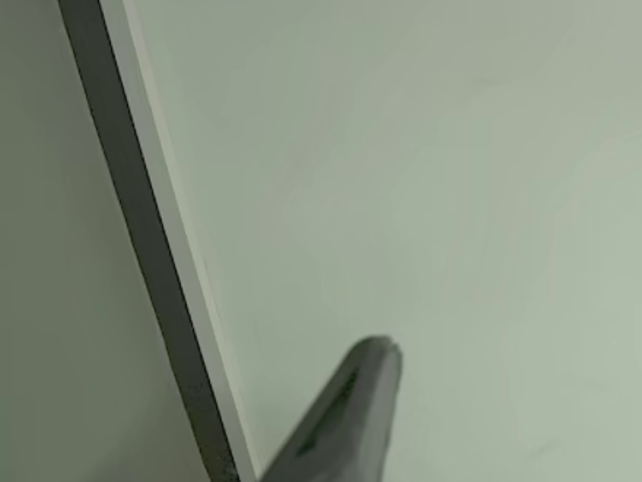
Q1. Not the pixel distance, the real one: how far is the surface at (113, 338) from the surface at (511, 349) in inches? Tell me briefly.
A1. Estimated: 16.0 inches.

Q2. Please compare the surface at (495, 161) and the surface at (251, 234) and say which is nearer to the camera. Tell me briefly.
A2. Closer: the surface at (495, 161)

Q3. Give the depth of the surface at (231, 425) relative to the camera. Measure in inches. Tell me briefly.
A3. I'd estimate 35.2 inches.

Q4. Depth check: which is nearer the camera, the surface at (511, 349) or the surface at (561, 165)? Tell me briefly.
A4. the surface at (561, 165)

